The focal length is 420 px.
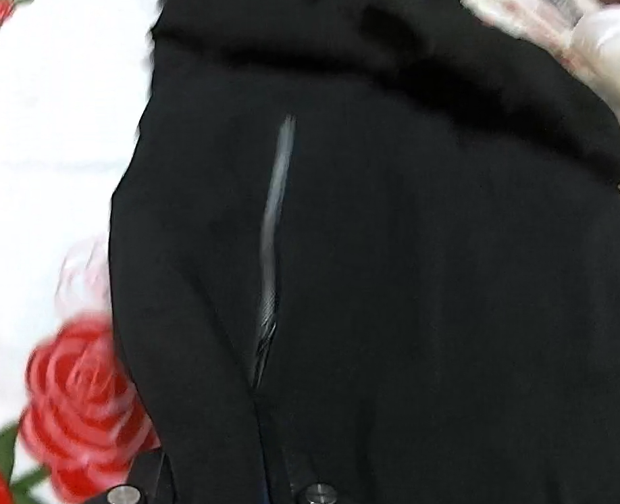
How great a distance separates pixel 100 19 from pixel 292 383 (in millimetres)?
397

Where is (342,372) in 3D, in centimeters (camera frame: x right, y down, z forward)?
(1.5, 5.1, 17.5)

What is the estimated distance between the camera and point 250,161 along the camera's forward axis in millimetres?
226

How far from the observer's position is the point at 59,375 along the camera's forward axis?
0.164 metres

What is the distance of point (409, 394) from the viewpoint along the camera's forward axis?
17.6 cm

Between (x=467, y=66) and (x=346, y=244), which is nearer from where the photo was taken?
(x=346, y=244)

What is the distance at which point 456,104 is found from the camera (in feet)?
1.065

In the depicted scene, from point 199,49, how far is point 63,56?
0.132 metres

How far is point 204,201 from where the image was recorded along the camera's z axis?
0.658ft

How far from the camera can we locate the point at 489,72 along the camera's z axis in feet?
0.998

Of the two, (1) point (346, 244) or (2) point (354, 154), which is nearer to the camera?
(1) point (346, 244)

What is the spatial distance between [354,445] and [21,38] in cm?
43.8

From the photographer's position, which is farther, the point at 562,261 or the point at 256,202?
the point at 562,261

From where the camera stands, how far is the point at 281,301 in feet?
0.611

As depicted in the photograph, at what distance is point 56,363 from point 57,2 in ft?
1.396

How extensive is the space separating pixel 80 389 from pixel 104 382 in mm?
12

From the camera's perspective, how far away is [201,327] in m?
0.138

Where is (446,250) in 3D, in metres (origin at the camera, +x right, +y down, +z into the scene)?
(0.077, -0.003, 0.226)

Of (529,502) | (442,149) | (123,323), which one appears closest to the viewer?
(123,323)

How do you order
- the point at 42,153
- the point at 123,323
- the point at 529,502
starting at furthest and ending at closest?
the point at 42,153, the point at 529,502, the point at 123,323

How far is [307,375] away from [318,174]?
0.115 m

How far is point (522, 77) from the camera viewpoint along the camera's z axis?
314 millimetres

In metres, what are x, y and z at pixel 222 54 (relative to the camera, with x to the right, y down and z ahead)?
(-0.058, -0.150, 0.283)
